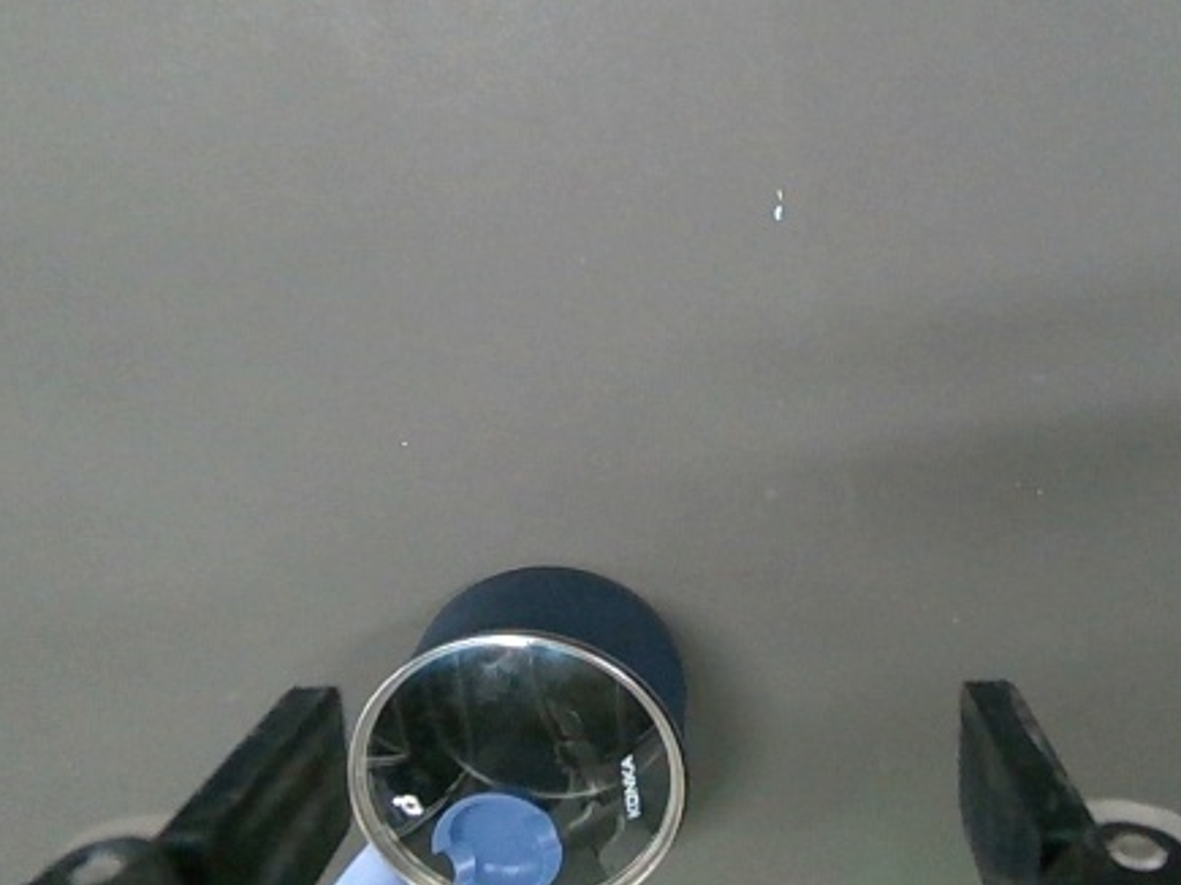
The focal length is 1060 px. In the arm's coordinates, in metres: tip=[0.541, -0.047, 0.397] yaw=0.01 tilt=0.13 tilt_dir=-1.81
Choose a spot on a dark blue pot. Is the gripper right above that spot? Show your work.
Dark blue pot: pixel (555, 764)
Spot straight below the gripper: (728, 307)
Gap right in the picture ≈ -0.090 m
Gap up in the picture ≈ -0.218 m
Picture right, in the arm's axes = (cos(yaw), sin(yaw)) = (cos(0.01), sin(0.01)) = (1.000, 0.010)
Picture up, in the arm's axes = (-sin(yaw), cos(yaw)) = (-0.010, 1.000)
Move = gap right · picture right + gap up · picture up = -0.090 · (1.000, 0.010) + (-0.218) · (-0.010, 1.000) = (-0.088, -0.219) m
New position = tip + move = (0.541, -0.047) + (-0.088, -0.219) = (0.453, -0.266) m
Length of the move = √((-0.088)² + (-0.219)²) = 0.236 m
Lined up (within 0.02 m)? 0.236 ≥ 0.02, so no
